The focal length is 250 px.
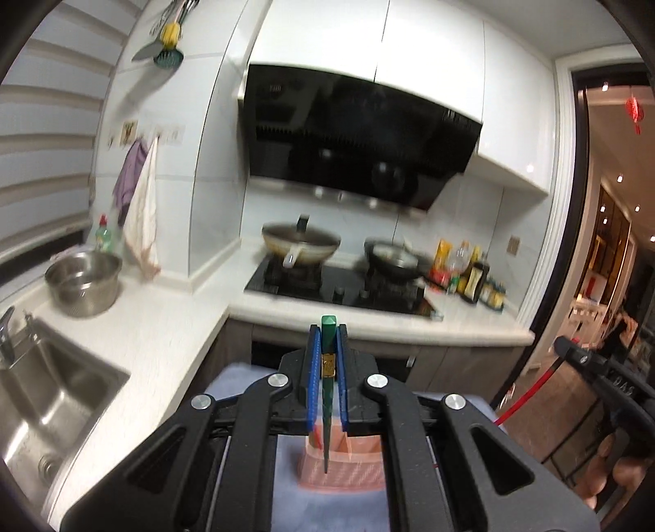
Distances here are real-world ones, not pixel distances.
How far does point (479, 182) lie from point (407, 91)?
810 mm

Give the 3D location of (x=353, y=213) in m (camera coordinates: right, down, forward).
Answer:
(0.132, -0.265, 1.251)

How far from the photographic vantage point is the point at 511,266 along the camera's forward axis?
3.668 ft

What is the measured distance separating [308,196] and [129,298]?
921 mm

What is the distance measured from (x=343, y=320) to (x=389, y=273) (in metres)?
0.327

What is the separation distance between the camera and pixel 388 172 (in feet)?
3.419

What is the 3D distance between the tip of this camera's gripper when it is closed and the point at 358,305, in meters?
0.785

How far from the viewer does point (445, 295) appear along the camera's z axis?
46.68 inches

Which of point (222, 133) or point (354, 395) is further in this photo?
point (222, 133)

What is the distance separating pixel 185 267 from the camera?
69.4 centimetres

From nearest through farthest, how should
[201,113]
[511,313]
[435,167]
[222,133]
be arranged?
[201,113], [222,133], [435,167], [511,313]

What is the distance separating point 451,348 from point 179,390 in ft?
2.933

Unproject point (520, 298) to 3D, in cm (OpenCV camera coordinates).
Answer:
(98.8, 16.8, 100.5)

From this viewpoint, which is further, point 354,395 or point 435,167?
point 435,167

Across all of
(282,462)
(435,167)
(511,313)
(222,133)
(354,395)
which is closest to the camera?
(354,395)

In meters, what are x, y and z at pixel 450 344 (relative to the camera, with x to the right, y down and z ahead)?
(0.460, 0.295, 0.828)

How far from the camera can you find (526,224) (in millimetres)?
1023

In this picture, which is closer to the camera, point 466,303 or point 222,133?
point 222,133

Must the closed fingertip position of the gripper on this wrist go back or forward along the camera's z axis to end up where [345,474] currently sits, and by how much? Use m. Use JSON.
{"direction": "forward", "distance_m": 0.143}

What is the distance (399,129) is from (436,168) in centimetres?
27.4

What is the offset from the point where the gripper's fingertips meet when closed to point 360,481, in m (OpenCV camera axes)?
(0.052, 0.304, 0.154)

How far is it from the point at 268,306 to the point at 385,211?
0.796 m

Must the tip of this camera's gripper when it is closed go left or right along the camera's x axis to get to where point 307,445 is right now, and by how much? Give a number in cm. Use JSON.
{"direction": "left", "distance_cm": 2.6}

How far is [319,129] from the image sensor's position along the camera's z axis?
82.4 centimetres

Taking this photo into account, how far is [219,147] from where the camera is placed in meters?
0.726

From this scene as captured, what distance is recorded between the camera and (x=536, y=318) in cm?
89.1

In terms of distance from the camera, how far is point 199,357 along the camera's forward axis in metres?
0.502
